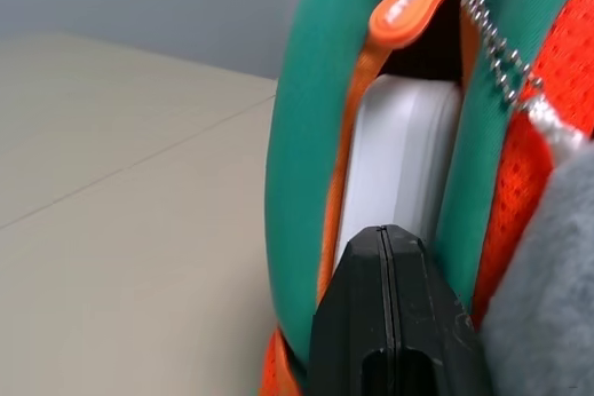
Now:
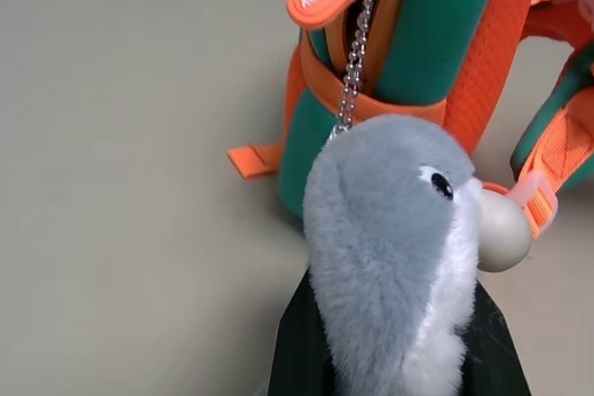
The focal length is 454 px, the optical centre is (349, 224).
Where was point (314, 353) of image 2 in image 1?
on the gripper
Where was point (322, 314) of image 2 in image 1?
on the gripper
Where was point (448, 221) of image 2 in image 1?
out of view
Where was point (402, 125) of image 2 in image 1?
moved
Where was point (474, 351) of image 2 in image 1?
on the gripper
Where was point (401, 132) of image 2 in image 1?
moved
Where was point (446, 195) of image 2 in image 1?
out of view
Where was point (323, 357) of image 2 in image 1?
on the gripper
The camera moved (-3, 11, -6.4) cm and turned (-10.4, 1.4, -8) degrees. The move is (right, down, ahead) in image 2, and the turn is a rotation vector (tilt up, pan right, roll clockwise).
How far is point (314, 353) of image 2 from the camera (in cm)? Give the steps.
In image 1: it moves with the camera, so can't triangulate
Depth ≈ 8.4 cm
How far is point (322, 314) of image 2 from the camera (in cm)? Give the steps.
In image 1: it moves with the camera, so can't triangulate
Depth ≈ 9.1 cm
